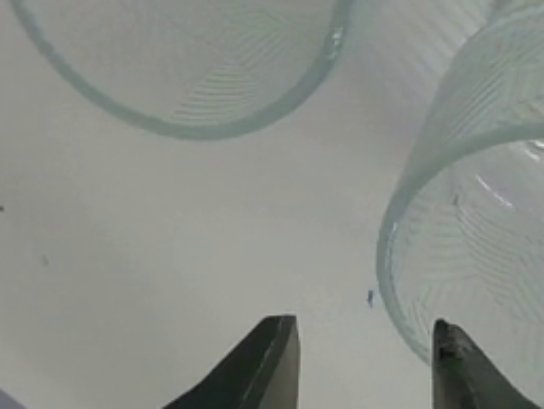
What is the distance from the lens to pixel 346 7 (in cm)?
13.8

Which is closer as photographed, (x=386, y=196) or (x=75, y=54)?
(x=75, y=54)

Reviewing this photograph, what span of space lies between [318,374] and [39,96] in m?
0.155

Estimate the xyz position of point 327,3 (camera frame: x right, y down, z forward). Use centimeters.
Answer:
(1.7, -6.1, 25.5)

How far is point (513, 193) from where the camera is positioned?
10.17 inches

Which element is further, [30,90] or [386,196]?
[30,90]

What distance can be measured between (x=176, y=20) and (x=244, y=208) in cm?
13.8

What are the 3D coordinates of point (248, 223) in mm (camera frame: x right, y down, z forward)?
(-8, 7, 314)

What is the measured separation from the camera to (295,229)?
1.010 feet

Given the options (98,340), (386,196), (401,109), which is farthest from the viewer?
(98,340)

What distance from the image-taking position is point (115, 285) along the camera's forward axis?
358 millimetres

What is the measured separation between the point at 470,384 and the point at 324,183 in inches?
7.35

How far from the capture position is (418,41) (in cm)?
25.2

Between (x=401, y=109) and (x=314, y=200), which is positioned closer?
(x=401, y=109)

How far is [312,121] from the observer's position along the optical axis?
11.05 inches

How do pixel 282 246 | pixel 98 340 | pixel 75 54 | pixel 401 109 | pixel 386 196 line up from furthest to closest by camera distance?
pixel 98 340, pixel 282 246, pixel 386 196, pixel 401 109, pixel 75 54

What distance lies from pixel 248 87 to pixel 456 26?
0.110 m

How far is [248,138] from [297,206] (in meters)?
0.030

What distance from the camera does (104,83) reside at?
0.162 m

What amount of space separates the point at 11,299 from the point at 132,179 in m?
0.105

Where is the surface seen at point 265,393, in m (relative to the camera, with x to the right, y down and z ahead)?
(-0.001, 0.024, 0.107)

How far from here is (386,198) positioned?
0.286 meters

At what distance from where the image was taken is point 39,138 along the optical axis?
32.8cm
